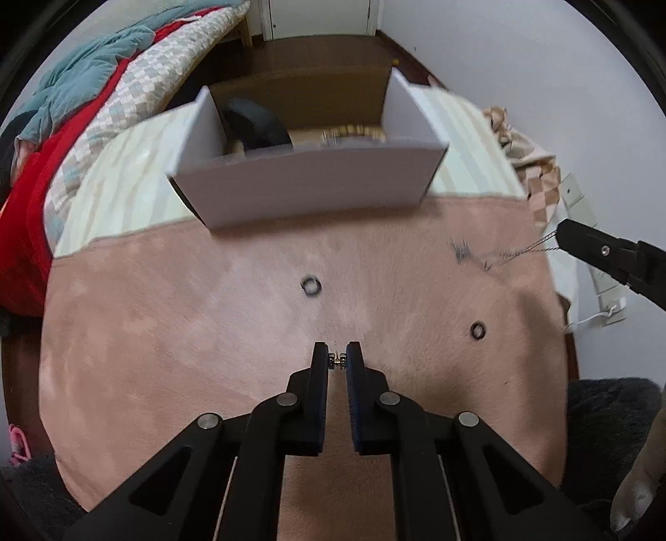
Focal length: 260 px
point (145, 275) observed depth: 17 cm
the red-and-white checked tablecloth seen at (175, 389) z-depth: Red-and-white checked tablecloth not found
point (369, 157) depth (from camera): 14 cm
open white box in view: Yes
